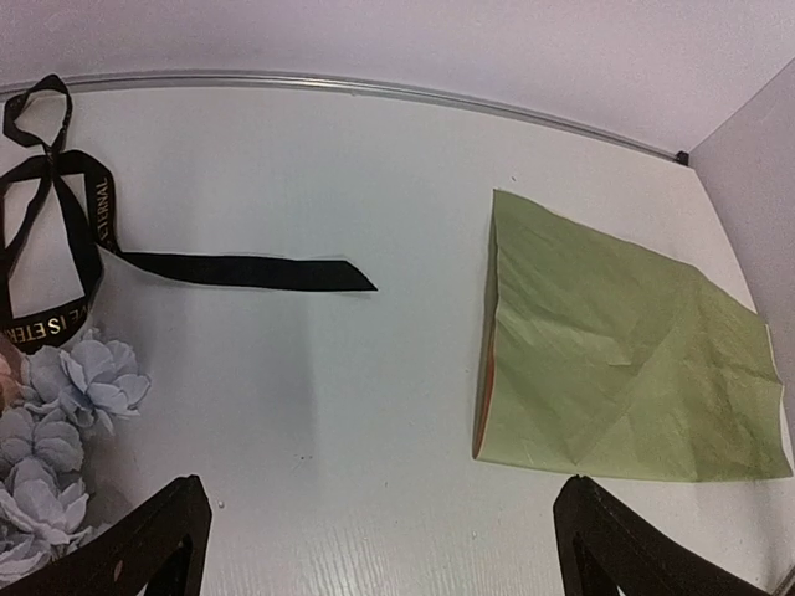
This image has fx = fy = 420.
(1) Would the blue blooms at 62,411 lead if the blue blooms at 62,411 and the ribbon at 237,268 got reeled in toward the camera together?
Solution: Yes
(2) To get the blue blooms at 62,411 out of the picture by the shortest sideways route, do I slide it right or left?
Solution: Left
(3) In a top-to-bottom list of what's in the photo, would the ribbon at 237,268 be placed after the blue blooms at 62,411?
Solution: No
(4) Would someone who claims the ribbon at 237,268 lies left of the image centre be mistaken?
Solution: No
(5) Judged from the camera's view, is the sentence 'the blue blooms at 62,411 is not on the gripper's right' false or true?
Solution: True
